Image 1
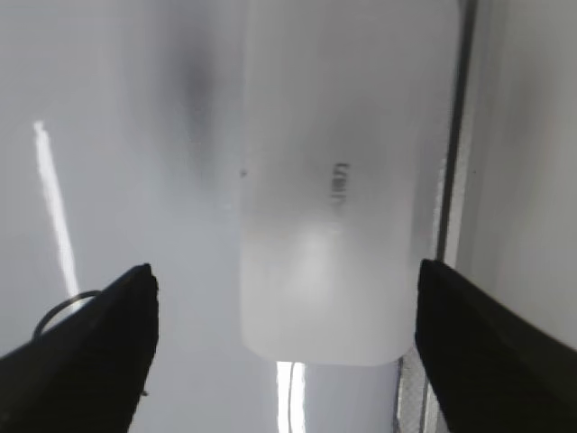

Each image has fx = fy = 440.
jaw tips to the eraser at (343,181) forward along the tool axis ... 3.8 cm
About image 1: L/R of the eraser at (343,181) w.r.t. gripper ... right
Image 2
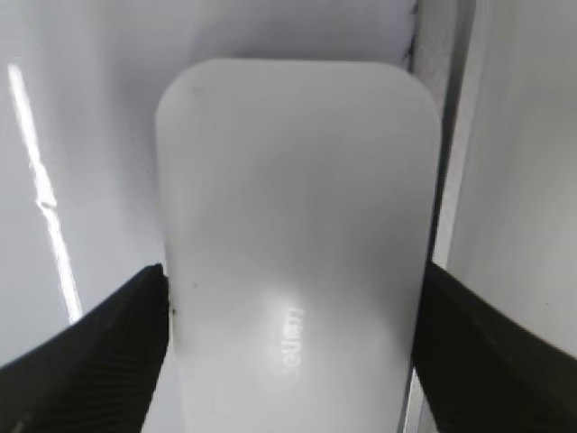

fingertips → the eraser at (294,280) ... 1.7 cm
